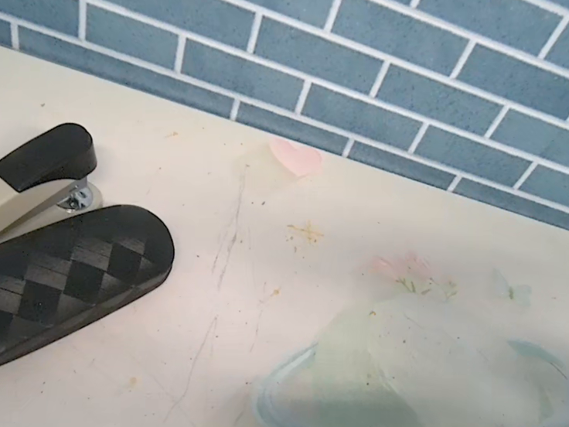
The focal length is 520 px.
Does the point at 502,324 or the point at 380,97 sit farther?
the point at 380,97

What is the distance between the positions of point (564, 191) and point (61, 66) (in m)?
0.528

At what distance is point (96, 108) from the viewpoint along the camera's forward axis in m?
0.464

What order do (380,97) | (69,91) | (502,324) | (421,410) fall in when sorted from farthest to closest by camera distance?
(380,97) > (69,91) > (502,324) > (421,410)

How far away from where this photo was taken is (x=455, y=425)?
0.353 meters

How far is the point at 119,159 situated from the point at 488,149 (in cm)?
36.8

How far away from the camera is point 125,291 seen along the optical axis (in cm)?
31.9

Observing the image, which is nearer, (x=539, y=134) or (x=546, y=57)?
(x=546, y=57)

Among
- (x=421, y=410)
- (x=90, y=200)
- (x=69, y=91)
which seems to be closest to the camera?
(x=421, y=410)

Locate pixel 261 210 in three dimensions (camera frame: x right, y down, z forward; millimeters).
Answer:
(-20, 1, 442)

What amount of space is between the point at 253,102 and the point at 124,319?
0.901ft

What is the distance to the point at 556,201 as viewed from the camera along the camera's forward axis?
1.926ft

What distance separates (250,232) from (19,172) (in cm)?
17.1

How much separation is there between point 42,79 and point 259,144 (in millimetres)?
198

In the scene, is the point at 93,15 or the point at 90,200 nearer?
the point at 90,200

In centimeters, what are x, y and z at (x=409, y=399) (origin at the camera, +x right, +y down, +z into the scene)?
(8.7, 12.4, 35.4)

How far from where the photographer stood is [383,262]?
0.444 meters

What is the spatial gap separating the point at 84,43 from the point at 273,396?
36.8cm

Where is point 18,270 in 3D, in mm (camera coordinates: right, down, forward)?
(-150, 31, 288)

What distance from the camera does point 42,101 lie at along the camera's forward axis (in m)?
0.449

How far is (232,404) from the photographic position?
31.3cm

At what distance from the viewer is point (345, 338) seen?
0.375 meters

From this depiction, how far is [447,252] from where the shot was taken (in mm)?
480
